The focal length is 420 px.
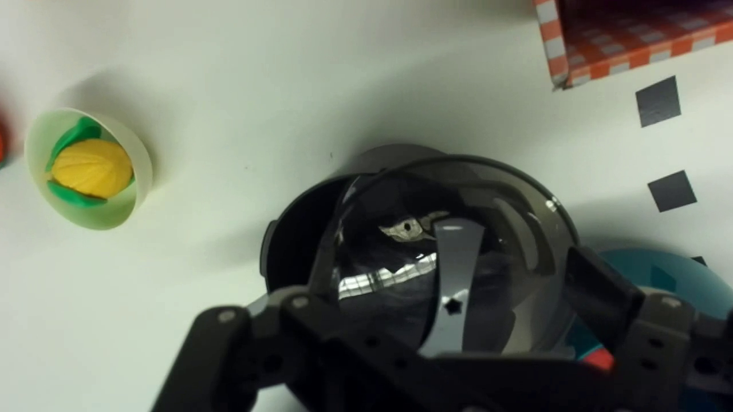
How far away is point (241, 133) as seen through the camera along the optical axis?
0.27 meters

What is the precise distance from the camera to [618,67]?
0.409ft

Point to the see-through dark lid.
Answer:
[401,246]

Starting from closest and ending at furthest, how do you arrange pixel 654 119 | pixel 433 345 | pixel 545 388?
pixel 545 388, pixel 433 345, pixel 654 119

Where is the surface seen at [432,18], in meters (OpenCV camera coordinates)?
(0.033, -0.099, 0.220)

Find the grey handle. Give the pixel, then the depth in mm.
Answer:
(458, 254), 170 mm

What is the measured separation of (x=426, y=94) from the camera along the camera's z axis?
0.772ft

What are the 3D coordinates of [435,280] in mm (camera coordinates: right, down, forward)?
(27, 30, 171)

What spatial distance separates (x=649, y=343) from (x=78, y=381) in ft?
1.60

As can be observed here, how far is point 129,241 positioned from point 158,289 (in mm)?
44

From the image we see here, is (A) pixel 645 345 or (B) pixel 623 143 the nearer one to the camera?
(A) pixel 645 345

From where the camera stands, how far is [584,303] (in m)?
0.14

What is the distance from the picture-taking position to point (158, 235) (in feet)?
1.04

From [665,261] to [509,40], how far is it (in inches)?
5.57

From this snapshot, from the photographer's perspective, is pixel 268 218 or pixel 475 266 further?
pixel 268 218

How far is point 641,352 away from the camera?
0.09 metres

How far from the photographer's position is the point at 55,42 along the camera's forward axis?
275 millimetres

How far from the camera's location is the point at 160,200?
0.996 feet

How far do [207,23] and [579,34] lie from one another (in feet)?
0.67
